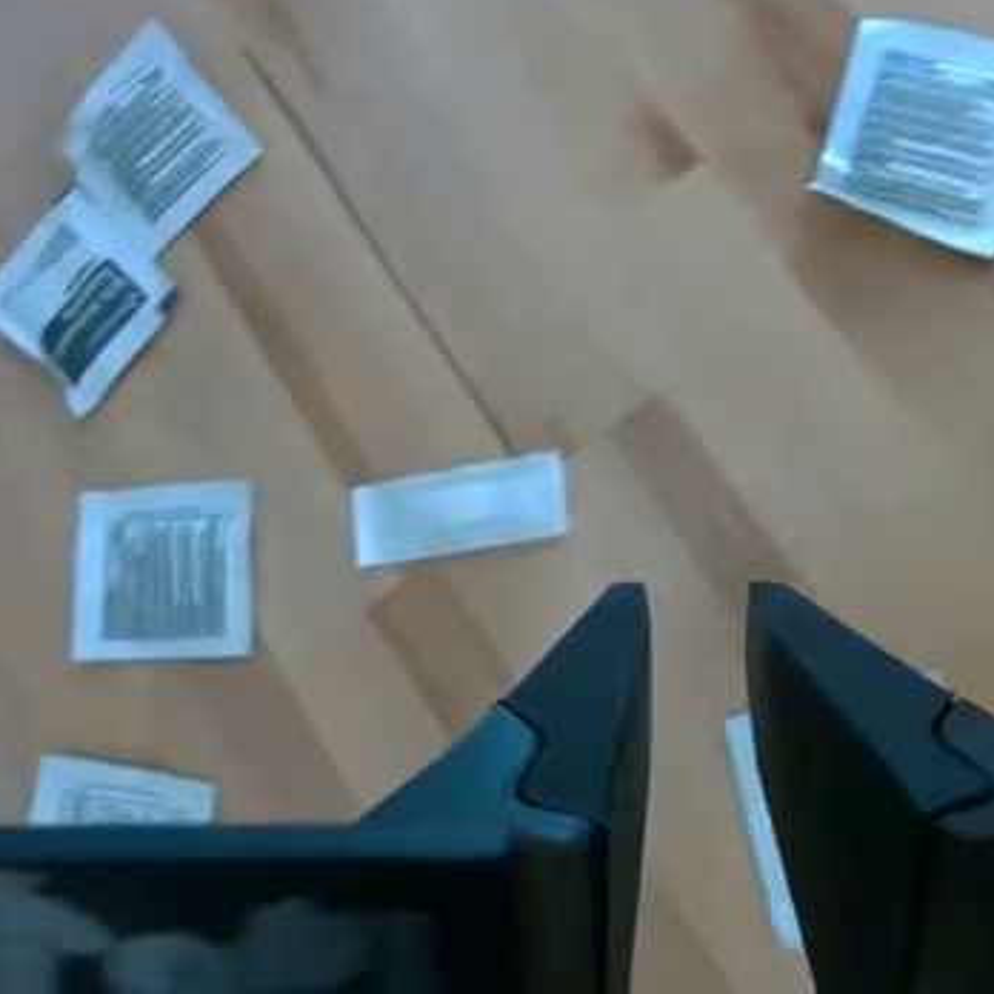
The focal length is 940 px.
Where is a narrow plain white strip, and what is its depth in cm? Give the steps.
Pixel: (478, 506)
Edge pixels: (356, 528), (564, 492)
Apparent size = √((564 - 356)² + (528 - 492)²) = 211 px
Actual size ≈ 6.0 cm
Depth = focal length × actual size / apparent size = 940 × 6.0 / 211 = 26.7 cm
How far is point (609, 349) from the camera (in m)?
0.25
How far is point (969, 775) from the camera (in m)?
0.06
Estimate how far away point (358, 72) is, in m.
0.27
